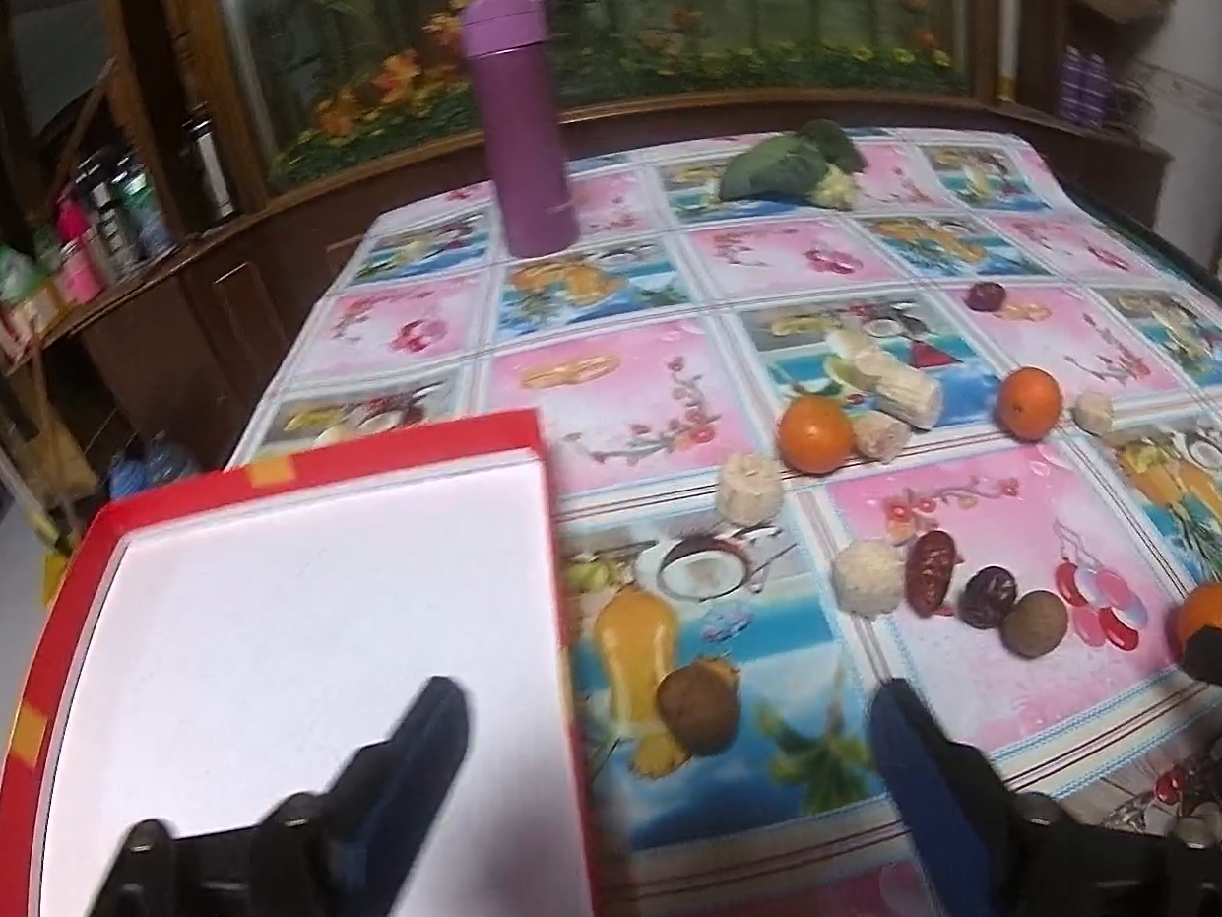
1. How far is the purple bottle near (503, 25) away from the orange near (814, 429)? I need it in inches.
They're about 14.1 inches apart.
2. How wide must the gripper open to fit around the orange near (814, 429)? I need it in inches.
It measures about 1.2 inches.
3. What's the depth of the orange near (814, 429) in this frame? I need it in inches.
Maybe 9.3 inches.
